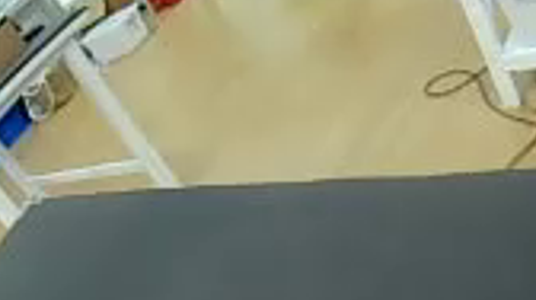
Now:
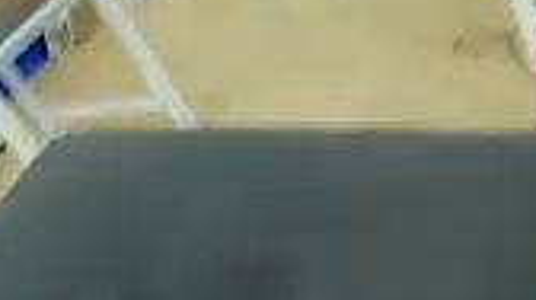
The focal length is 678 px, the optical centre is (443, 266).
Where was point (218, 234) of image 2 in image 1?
[184, 291]
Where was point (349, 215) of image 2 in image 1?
[305, 265]
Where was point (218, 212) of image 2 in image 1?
[184, 269]
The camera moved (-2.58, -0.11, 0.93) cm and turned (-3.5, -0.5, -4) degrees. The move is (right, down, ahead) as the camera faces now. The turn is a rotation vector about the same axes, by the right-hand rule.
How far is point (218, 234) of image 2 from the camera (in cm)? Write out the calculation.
Same point in image 1: (184, 291)
Lens distortion: too large to triangulate
Depth by eye ≈ 47.8 cm
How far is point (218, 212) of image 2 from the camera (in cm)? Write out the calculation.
Same point in image 1: (184, 269)
Lens distortion: too large to triangulate
Depth by eye ≈ 49.6 cm
